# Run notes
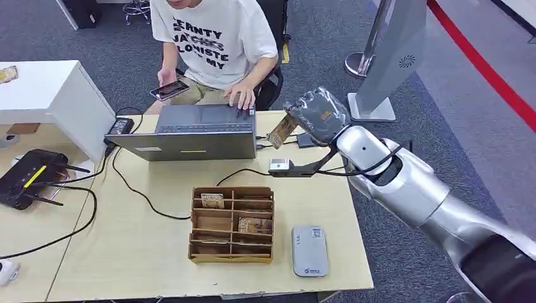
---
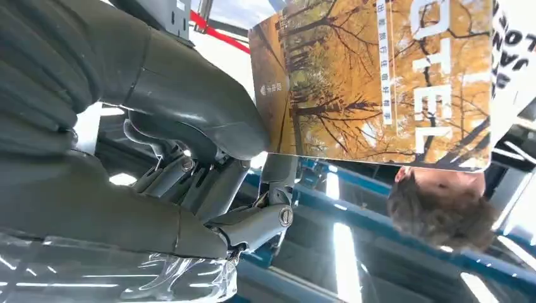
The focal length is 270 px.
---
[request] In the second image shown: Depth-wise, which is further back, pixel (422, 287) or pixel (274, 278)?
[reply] Pixel (422, 287), I'd say.
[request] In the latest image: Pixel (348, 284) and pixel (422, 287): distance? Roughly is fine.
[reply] Around 1.2 m.
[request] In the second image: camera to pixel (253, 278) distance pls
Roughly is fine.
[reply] Its depth is about 2.4 m.
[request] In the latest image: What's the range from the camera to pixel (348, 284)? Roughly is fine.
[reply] It's roughly 2.4 m from the lens.
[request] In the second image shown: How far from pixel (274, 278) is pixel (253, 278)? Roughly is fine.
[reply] I'd say 0.2 m.
